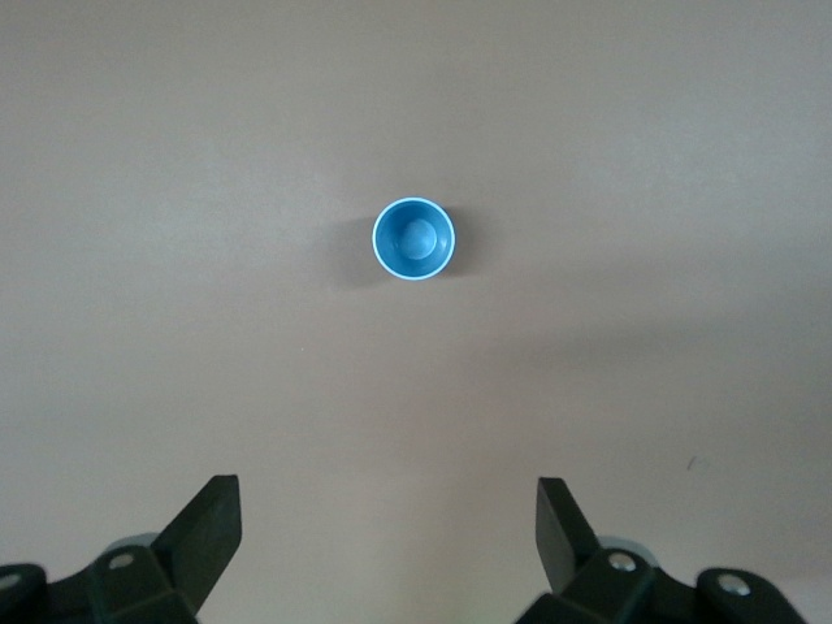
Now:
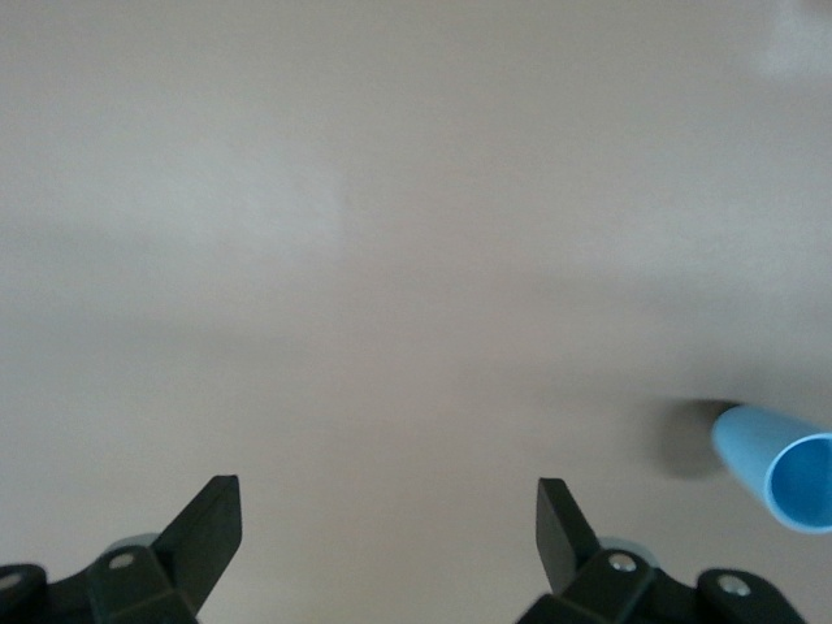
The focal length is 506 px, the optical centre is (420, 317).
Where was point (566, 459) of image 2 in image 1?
[657, 302]
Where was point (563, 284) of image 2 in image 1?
[627, 160]
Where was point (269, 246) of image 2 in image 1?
[387, 182]
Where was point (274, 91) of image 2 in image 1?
[368, 55]
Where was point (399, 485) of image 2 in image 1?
[529, 355]
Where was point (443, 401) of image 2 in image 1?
[551, 277]
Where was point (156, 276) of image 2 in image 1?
[298, 227]
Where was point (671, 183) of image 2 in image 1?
[696, 61]
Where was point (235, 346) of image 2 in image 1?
[374, 270]
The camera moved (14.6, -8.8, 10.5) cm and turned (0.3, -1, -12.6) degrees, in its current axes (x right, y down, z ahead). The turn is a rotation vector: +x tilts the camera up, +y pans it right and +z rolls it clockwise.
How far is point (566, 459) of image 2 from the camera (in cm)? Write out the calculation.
In image 1: (657, 302)
Lens distortion: small
Corrected for the turn = (657, 302) rotated by (-0.3, 1, 12.6) degrees = (665, 358)
Shift in y = 358 − 459 = -101 px
Pixels from centre = 358 − 317 = 41 px
Depth = (focal length × move down − pixels from centre × move ahead) ÷ shift = (506 × (-8.8) − 41 × 10.5) ÷ (-101) = (-4452.8 − 430.5) ÷ (-101) = -4883.3 ÷ (-101) = 48.3 cm
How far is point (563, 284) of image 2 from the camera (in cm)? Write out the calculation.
In image 1: (627, 160)
Lens distortion: small
Corrected for the turn = (627, 160) rotated by (-0.3, 1, 12.6) degrees = (666, 212)
Shift in x = 666 − 563 = 103 px
Pixels from centre = 666 − 420 = 246 px
Depth = (focal length × move right − pixels from centre × move ahead) ÷ shift = (506 × 14.6 − 246 × 10.5) ÷ 103 = (7387.6 − 2583) ÷ 103 = 4804.6 ÷ 103 = 46.6 cm
